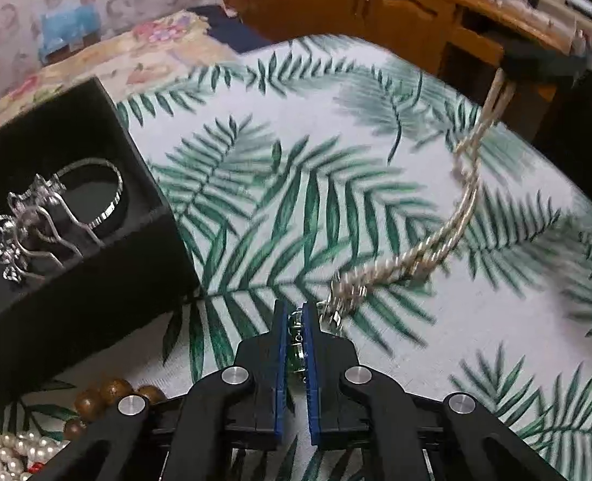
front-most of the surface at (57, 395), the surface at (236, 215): The surface at (57, 395)
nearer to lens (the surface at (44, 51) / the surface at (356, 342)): The surface at (356, 342)
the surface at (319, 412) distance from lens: 73 millimeters
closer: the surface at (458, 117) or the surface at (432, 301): The surface at (432, 301)
